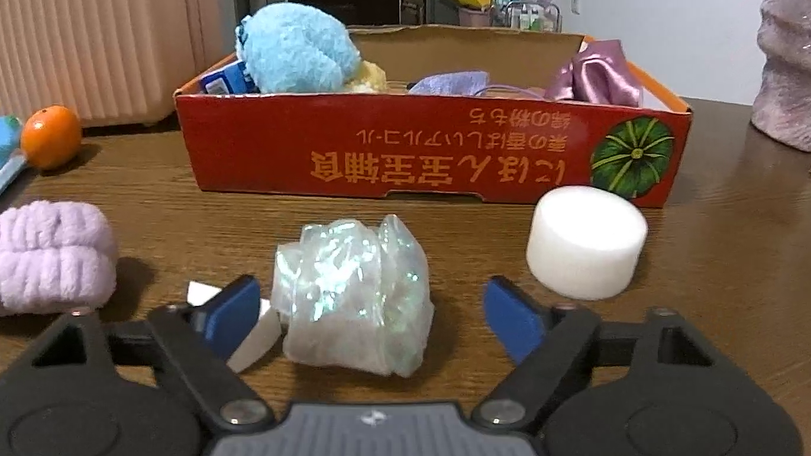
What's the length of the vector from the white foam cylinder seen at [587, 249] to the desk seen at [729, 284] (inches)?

4.2 inches

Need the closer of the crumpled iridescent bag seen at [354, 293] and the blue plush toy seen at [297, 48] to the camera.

the crumpled iridescent bag

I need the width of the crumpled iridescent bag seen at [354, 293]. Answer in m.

0.057 metres

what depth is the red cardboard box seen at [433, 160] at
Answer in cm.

25.2 centimetres

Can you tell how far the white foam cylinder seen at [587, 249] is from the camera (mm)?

179 millimetres

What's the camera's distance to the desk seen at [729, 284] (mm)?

182 millimetres

